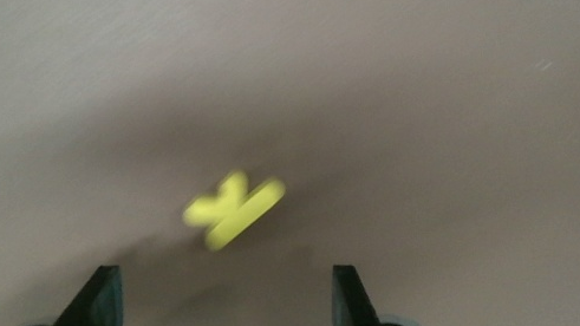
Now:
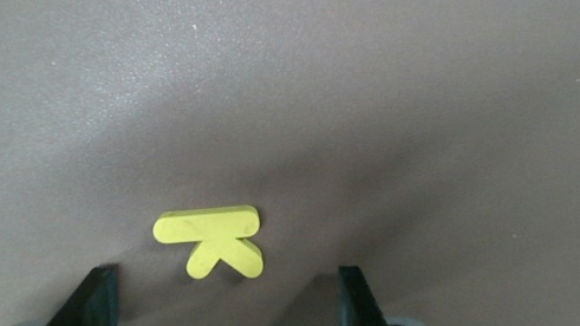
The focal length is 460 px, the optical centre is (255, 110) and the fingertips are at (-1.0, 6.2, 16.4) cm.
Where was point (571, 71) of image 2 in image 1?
[528, 56]
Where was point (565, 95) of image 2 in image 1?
[521, 74]
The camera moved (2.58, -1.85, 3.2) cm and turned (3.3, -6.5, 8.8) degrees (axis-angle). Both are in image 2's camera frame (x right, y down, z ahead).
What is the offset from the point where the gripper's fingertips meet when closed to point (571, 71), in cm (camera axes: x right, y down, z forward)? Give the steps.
Same point in image 1: (528, 56)
Lens distortion: small
Corrected for the turn = (528, 56) rotated by (-3.3, 6.5, -8.8) degrees = (591, 31)
Parallax in y = 31 - 71 = -40 px
Pixels from centre = 31 - 110 = -79 px
Depth = (focal length * move down - pixels from centre * move ahead) / parallax = (460 * (-1.85) - (-79) * 3.2) / (-40) = (-851 - (-252.8)) / (-40) = -598.2 / (-40) = 15.0 cm
Right of the camera: about 10.5 cm
Down from the camera: about -1.3 cm
From the fingertips = (right, down, depth) - fingertips = (10.5, -1.3, 15.0) - (-1.0, 6.2, 16.4) = (11.5, -7.5, -1.4) cm
Would closing now pinch that exact spot? no
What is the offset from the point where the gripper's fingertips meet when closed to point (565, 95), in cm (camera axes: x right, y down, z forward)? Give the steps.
Same point in image 1: (521, 74)
Lens distortion: small
Corrected for the turn = (521, 74) rotated by (-3.3, 6.5, -8.8) degrees = (586, 52)
Parallax in y = 52 - 95 = -43 px
Pixels from centre = 52 - 110 = -58 px
Depth = (focal length * move down - pixels from centre * move ahead) / parallax = (460 * (-1.85) - (-58) * 3.2) / (-43) = (-851 - (-185.6)) / (-43) = -665.4 / (-43) = 15.5 cm
Right of the camera: about 10.6 cm
Down from the camera: about -0.5 cm
From the fingertips = (right, down, depth) - fingertips = (10.6, -0.5, 15.5) - (-1.0, 6.2, 16.4) = (11.6, -6.7, -0.9) cm
Would closing now pinch that exact spot? no
